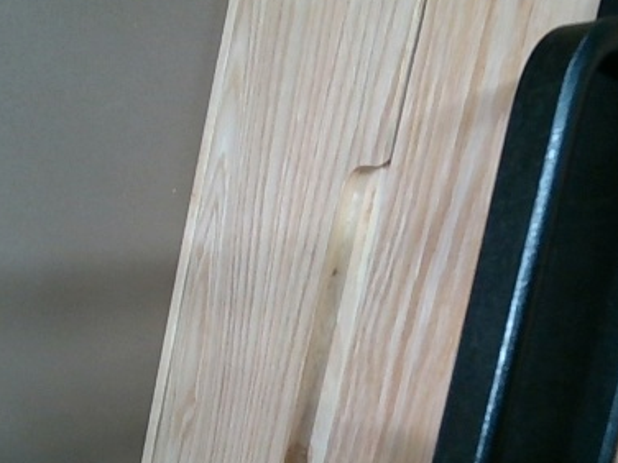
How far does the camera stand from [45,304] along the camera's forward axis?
1.045ft

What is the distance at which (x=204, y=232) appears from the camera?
32.6 centimetres

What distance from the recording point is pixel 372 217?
0.695ft

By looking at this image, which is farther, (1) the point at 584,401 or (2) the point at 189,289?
(2) the point at 189,289

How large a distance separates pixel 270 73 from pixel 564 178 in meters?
0.195

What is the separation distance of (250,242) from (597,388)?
177 mm

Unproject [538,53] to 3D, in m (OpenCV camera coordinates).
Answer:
(0.044, -0.034, 0.124)

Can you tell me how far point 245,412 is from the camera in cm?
26.2

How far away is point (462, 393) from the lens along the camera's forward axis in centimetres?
12.2

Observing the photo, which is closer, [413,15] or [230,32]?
[413,15]

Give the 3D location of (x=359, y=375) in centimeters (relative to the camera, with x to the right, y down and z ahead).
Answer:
(1.6, 4.7, 20.3)

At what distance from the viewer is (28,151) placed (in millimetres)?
307

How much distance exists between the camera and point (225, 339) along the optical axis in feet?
0.942

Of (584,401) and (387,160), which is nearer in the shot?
(584,401)

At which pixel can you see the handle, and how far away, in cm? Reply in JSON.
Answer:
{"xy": [541, 357], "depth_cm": 13.2}

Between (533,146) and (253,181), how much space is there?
181mm

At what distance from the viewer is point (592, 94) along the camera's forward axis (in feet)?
0.433

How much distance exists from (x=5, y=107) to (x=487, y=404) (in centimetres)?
26.5
